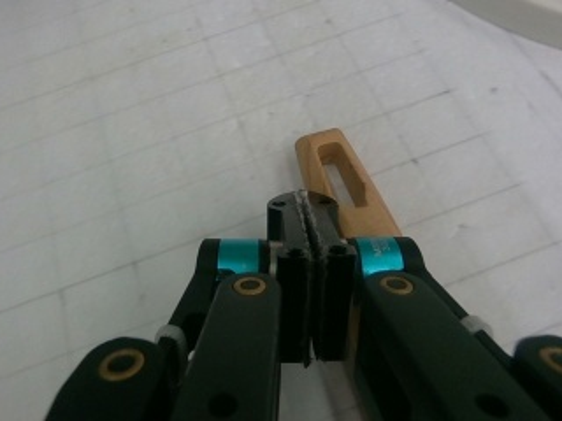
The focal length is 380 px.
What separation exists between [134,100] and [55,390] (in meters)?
0.098

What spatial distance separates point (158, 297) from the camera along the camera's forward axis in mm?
111

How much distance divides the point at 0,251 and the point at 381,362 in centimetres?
12.1

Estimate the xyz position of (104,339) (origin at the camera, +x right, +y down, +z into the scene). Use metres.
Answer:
(-0.051, 0.037, 0.107)

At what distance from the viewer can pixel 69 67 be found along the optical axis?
146 millimetres

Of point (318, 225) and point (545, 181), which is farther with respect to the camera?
point (545, 181)

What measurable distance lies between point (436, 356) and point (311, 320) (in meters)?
0.029

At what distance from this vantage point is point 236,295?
6.4cm

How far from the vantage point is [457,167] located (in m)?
0.122

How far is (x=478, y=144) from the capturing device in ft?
0.410

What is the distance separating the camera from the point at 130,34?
0.493ft

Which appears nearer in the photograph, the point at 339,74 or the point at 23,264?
the point at 23,264

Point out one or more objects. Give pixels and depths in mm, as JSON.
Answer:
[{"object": "flat wooden handle", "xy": [336, 176], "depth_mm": 110}]

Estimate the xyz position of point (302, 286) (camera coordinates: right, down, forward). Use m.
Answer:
(0.004, 0.015, 0.073)

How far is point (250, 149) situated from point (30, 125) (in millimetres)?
84

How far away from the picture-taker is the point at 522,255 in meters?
0.112

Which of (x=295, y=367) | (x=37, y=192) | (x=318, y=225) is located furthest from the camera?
(x=37, y=192)

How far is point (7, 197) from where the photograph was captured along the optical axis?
4.95 inches
